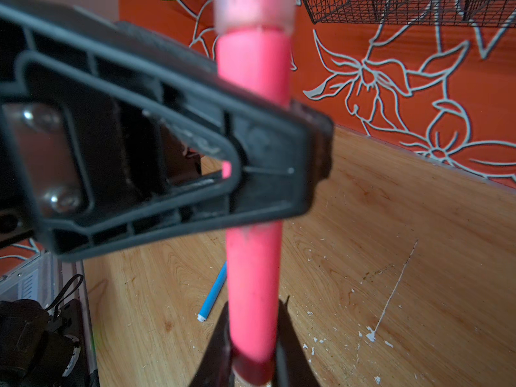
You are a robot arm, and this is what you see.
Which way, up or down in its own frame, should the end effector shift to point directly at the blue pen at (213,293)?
It's down.
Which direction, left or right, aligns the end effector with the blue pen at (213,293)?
Hmm, left.
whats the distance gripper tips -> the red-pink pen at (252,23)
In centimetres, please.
About 10cm straight-line.
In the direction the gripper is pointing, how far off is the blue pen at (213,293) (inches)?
About 8in.
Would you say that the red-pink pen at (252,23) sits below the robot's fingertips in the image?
No.
